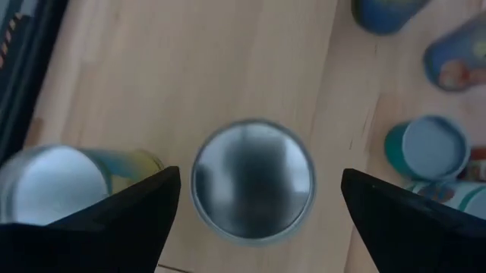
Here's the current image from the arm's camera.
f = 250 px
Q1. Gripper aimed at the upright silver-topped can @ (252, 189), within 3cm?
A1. yes

